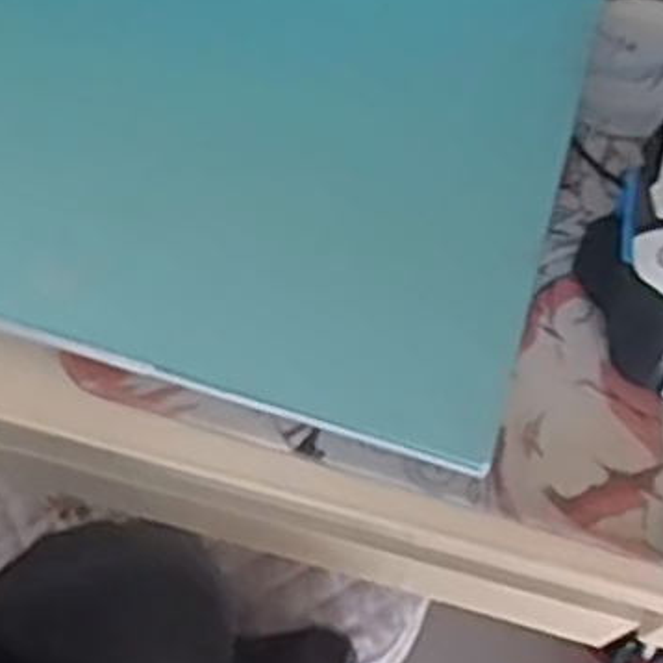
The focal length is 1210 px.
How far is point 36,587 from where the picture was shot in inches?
27.75

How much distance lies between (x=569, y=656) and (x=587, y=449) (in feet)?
2.42

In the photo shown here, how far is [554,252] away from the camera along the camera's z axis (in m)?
0.52

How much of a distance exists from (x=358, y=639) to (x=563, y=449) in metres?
0.36

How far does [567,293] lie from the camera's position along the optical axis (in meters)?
0.52

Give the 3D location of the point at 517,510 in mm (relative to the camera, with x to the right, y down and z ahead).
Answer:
(71, 68, 479)

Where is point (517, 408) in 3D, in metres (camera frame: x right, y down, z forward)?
(0.074, 0.030, 0.496)

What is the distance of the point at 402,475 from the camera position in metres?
0.48

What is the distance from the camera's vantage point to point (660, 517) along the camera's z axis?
0.48 meters

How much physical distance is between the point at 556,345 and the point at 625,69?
0.474 ft

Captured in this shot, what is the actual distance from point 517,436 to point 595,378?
0.137ft

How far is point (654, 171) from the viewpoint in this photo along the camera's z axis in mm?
498

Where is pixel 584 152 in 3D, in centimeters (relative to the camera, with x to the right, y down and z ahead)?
(11.1, -7.9, 54.1)

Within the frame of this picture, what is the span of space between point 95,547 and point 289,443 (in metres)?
0.29

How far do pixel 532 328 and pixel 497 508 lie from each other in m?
0.08

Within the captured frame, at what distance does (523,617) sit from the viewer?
1.925 feet

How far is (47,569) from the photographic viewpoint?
2.342 feet

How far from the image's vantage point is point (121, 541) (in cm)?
73.1
